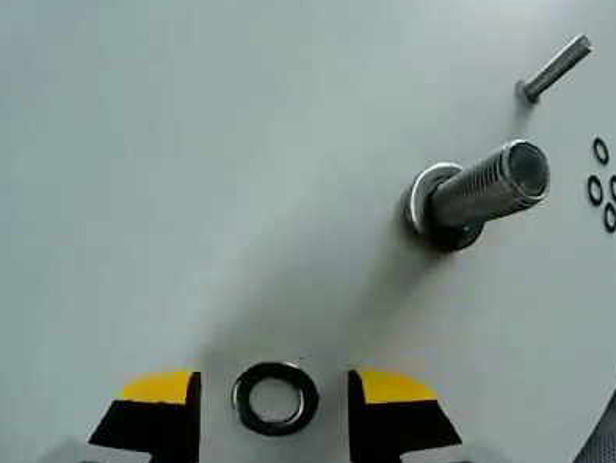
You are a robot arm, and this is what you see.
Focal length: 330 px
Q: If I drew a straight line from the threaded stud @ (485, 193) to the washer @ (276, 401), how long would it be (cm)? A rough figure will do.
A: 11 cm
Q: Camera-to-pixel (309, 275) range (cm)? A rough figure will do.
A: 14 cm
Q: Camera distance of the white tabletop @ (140, 127) (cm)? A rough figure will do.
A: 14 cm
Q: distance from camera to the threaded stud @ (485, 193) (cm)? A rough figure will do.
A: 9 cm
Q: Kindly provide the distance between pixel (458, 256) and pixel (38, 372). [cm] A rough figure will do.
A: 22 cm
Q: How long would a straight line from the white tabletop @ (140, 127) to pixel (309, 275) be (cm)? A rough figure will do.
A: 11 cm
